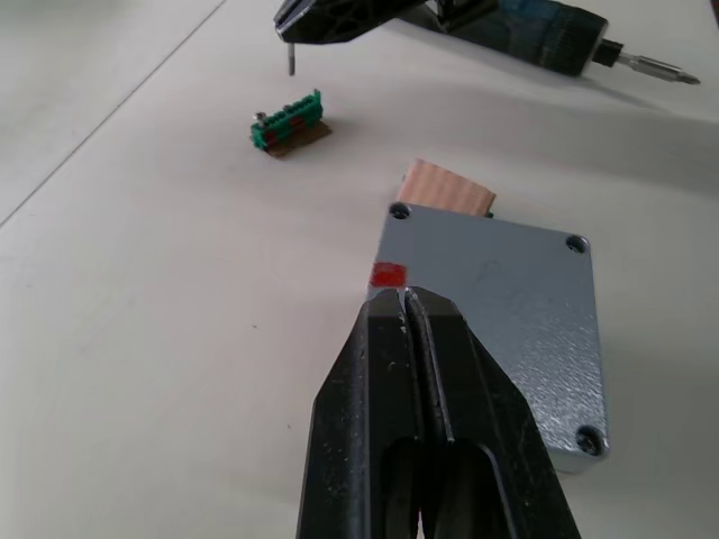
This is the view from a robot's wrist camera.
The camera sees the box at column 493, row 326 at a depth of 14 cm.
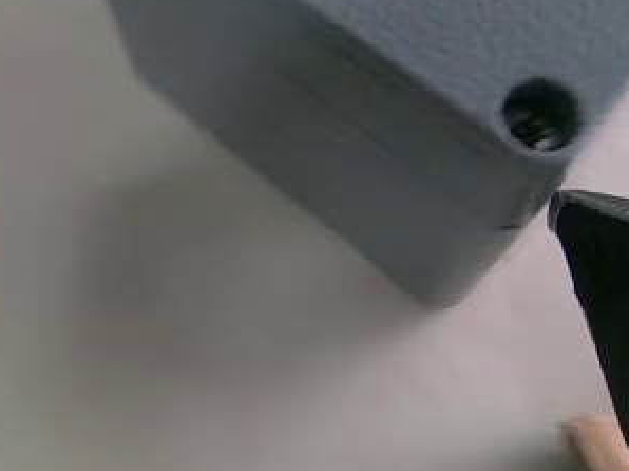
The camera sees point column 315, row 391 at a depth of 14 cm.
